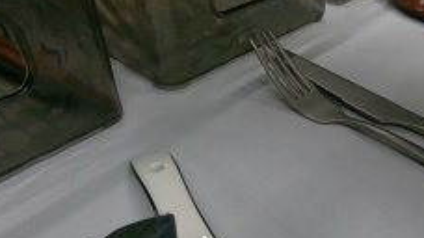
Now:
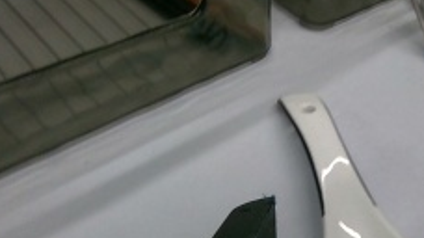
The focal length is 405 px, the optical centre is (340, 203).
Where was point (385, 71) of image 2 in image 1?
[241, 122]
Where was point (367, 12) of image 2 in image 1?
[223, 69]
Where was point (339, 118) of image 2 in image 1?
[194, 171]
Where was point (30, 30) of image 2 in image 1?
out of view
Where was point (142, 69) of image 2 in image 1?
out of view
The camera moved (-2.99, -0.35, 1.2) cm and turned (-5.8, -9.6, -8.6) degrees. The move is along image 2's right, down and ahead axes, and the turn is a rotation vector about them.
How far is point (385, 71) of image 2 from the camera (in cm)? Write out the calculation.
In image 1: (241, 122)
Lens distortion: small
Corrected for the turn = (241, 122) rotated by (5.8, 9.6, 8.6) degrees = (325, 72)
Shift in x = 325 - 385 = -60 px
Pixels from centre = 325 - 340 = -15 px
Depth = (focal length · move right - pixels from centre · move ahead) / shift = (405 · (-2.99) - (-15) · 1.2) / (-60) = (-1210.95 - (-18)) / (-60) = -1192.95 / (-60) = 19.9 cm
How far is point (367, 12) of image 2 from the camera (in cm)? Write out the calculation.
In image 1: (223, 69)
Lens distortion: small
Corrected for the turn = (223, 69) rotated by (5.8, 9.6, 8.6) degrees = (315, 15)
Shift in x = 315 - 367 = -52 px
Pixels from centre = 315 - 340 = -25 px
Depth = (focal length · move right - pixels from centre · move ahead) / shift = (405 · (-2.99) - (-25) · 1.2) / (-52) = (-1210.95 - (-30)) / (-52) = -1180.95 / (-52) = 22.7 cm
